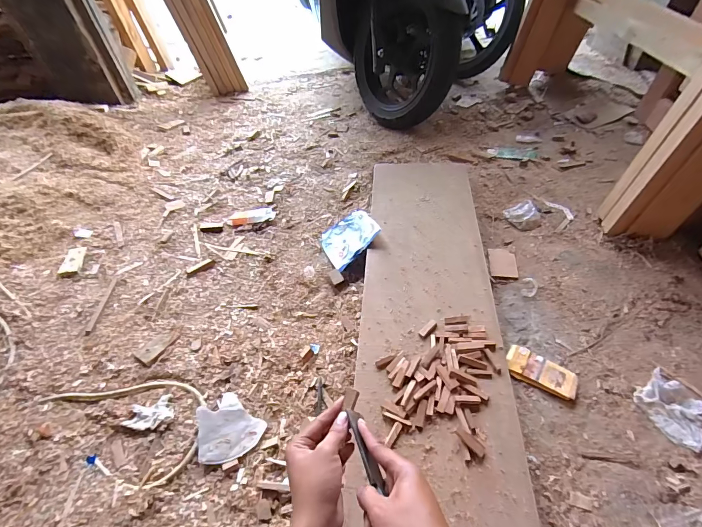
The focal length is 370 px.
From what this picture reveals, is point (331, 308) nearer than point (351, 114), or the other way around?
point (331, 308)

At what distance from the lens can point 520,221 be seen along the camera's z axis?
0.987 m

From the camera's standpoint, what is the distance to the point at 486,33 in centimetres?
204.7

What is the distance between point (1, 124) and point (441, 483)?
6.465ft

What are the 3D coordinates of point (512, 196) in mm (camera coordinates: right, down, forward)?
(463, -191, 1068)

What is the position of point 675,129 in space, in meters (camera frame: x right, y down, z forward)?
(0.648, -0.267, 0.743)

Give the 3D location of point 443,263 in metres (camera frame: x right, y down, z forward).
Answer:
(0.213, -0.001, 0.858)

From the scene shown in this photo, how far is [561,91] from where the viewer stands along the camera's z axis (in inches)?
57.54

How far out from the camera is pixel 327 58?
6.788 feet

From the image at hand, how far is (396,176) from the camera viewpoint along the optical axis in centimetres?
110.8

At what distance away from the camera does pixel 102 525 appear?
61.1cm

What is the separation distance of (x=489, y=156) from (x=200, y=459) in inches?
45.03

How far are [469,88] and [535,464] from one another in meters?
1.499

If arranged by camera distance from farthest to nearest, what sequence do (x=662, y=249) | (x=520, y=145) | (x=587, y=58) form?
1. (x=587, y=58)
2. (x=520, y=145)
3. (x=662, y=249)

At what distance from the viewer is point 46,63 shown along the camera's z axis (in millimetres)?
1753

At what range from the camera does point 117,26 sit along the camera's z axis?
1918 mm

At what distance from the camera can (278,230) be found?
1.093m

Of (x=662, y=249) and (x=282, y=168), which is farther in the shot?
(x=282, y=168)

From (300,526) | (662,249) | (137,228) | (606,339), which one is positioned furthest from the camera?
(137,228)

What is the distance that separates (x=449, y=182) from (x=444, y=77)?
45.5 centimetres

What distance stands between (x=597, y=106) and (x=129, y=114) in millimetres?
1924

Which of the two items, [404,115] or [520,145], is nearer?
[520,145]

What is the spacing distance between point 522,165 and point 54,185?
1.512 meters
